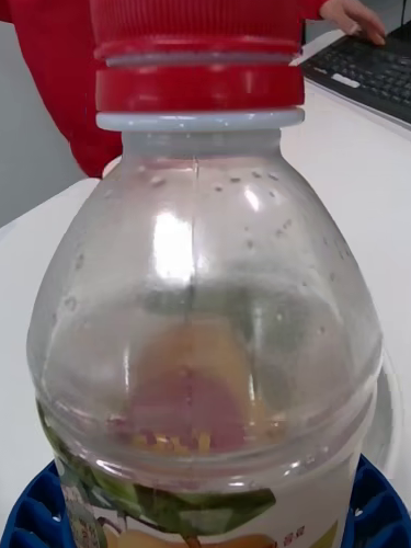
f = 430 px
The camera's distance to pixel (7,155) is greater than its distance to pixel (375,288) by 81.9 cm.
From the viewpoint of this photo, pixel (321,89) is 83.3 cm away.
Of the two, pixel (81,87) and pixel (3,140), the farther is pixel (3,140).
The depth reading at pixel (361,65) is 83.3 cm.
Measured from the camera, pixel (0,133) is 132.0 cm away.
